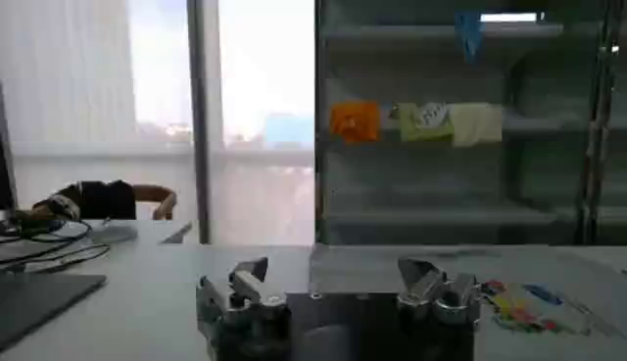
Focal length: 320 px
- Could you tell me how far apart the spot at column 561, row 227 and the spot at column 243, row 193 really are? Give it in feet.
- roughly 5.0 feet
- Is the spot at column 103, row 185 less than 9 feet out from the lens?
- yes
- Say which is more distant from the camera: the spot at column 243, row 193 or the spot at column 401, row 36.
- the spot at column 243, row 193
- Let me know the depth of the spot at column 561, row 227. Give it in feet.
- roughly 4.0 feet
- please estimate depth for the spot at column 418, row 20
Give it in feet.
- roughly 5.0 feet
- How much distance separates the camera from the spot at column 205, row 195? Give it in feet.
- roughly 6.2 feet
- Distance of the spot at column 205, row 195 relative to the spot at column 418, row 20? Give it in feet.
- roughly 4.8 feet
